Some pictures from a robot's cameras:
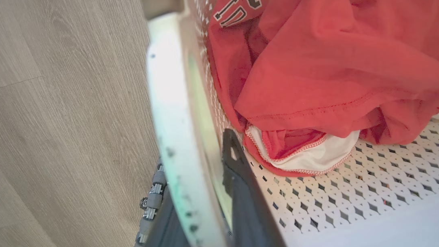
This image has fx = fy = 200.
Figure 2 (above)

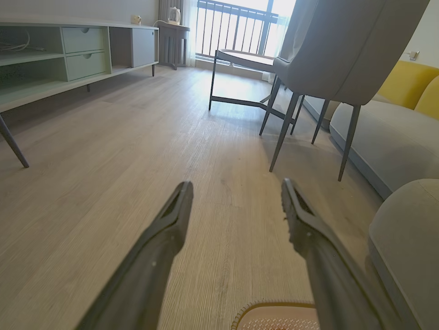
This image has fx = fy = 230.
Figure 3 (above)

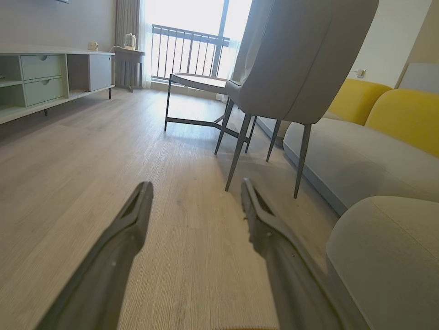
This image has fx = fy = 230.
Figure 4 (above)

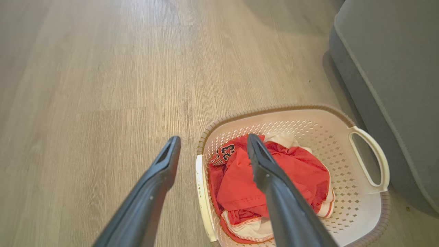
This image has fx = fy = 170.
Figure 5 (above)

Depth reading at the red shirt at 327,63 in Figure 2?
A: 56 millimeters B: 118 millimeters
B
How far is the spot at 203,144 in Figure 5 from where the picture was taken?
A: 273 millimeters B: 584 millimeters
A
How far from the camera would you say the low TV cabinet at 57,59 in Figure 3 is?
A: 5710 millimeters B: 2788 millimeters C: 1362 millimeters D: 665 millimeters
C
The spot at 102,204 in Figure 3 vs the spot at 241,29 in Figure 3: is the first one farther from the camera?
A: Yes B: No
B
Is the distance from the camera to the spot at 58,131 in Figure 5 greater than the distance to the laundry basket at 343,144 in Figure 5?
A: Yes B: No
A
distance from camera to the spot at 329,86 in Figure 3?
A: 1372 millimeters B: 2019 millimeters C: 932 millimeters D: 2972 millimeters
C
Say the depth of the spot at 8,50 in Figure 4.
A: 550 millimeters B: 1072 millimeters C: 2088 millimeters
B
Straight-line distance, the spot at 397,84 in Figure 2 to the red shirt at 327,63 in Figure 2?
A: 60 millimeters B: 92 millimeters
A
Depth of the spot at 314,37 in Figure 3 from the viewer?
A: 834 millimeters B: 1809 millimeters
A
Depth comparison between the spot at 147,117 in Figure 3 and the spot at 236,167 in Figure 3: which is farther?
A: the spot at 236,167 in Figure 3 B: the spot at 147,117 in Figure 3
B
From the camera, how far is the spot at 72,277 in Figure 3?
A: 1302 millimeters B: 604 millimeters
B
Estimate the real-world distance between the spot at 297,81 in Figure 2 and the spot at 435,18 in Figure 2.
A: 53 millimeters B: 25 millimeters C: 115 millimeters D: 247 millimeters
C
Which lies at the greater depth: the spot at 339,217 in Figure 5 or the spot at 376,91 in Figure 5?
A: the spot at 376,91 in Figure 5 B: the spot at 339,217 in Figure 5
A
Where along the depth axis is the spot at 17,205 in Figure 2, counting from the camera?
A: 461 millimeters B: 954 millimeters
A
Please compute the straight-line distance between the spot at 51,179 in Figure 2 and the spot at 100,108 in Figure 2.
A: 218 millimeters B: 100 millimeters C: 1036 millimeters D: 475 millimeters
A
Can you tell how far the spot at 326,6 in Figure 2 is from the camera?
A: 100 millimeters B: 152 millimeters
A
